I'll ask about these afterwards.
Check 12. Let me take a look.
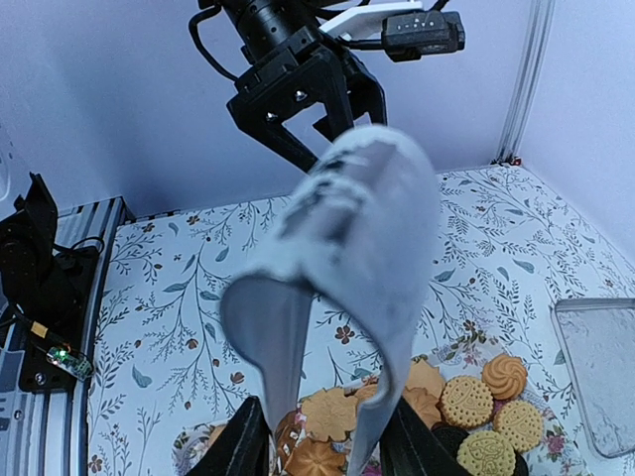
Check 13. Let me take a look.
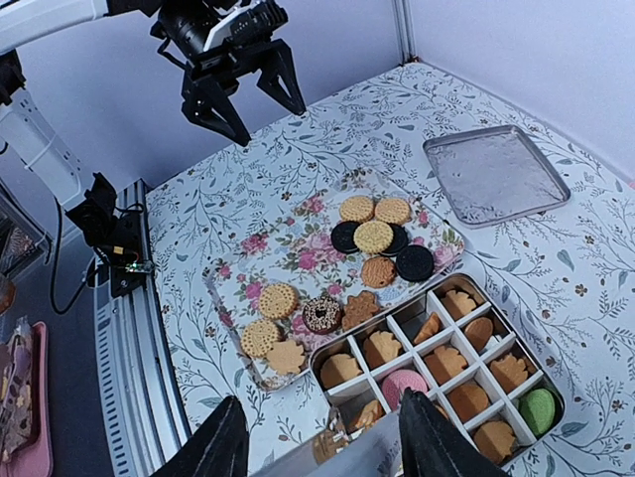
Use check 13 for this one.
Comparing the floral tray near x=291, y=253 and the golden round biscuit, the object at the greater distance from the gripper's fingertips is the floral tray.
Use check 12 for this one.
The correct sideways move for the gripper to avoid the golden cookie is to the left.
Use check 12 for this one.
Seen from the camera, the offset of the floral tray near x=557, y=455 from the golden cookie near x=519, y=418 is 3.7 centimetres right, 3.6 centimetres down and 2.1 centimetres back.
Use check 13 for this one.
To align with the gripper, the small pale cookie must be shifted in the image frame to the left.
